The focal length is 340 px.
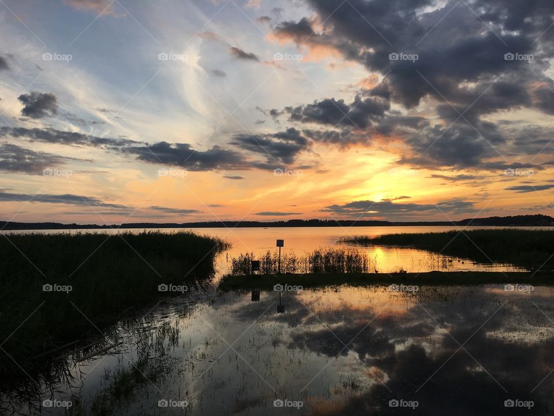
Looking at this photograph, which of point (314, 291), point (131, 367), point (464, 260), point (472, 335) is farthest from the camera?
point (464, 260)

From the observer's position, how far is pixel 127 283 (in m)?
20.7

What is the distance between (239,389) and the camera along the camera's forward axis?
875 centimetres

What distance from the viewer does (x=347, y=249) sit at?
55938mm

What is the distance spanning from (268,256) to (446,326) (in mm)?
22443

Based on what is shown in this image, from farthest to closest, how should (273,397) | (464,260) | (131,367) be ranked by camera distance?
(464,260) > (131,367) > (273,397)

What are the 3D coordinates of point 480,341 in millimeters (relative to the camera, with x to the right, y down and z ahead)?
(7112, 4638, 11953)

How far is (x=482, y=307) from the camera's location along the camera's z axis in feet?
55.0

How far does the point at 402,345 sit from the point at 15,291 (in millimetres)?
13702

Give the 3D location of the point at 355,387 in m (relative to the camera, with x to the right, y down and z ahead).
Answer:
(2.00, 4.58, 8.76)

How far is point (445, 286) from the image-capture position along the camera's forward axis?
22.8 meters

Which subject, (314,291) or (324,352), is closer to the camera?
(324,352)

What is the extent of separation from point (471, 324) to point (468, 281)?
11879 millimetres

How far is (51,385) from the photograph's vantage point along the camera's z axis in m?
9.45

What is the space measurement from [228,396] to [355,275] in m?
20.2

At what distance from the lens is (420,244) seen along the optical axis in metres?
68.7

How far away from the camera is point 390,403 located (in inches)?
313

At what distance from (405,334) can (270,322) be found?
5.57 meters

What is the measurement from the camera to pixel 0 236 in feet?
77.4

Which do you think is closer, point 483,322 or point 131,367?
point 131,367

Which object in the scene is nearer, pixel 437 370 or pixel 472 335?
pixel 437 370

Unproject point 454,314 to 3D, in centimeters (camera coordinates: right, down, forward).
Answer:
(805, 483, 1555)

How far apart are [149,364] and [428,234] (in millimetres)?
76477
